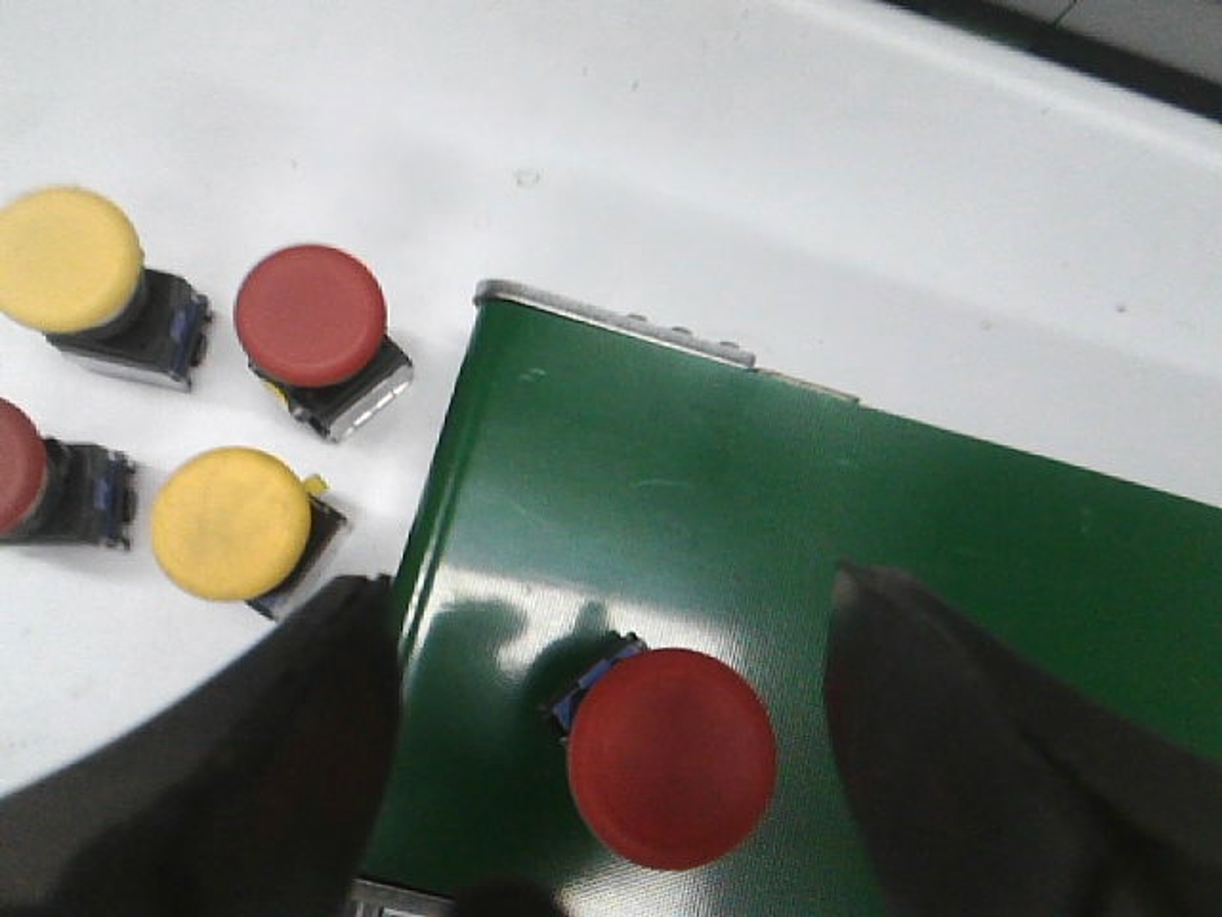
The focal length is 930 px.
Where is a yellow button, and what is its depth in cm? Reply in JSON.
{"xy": [69, 247], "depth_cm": 24.1}
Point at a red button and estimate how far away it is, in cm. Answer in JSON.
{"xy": [673, 746], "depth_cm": 16.7}
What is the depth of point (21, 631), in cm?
29.0
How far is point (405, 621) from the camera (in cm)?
23.9
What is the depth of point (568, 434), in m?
0.255
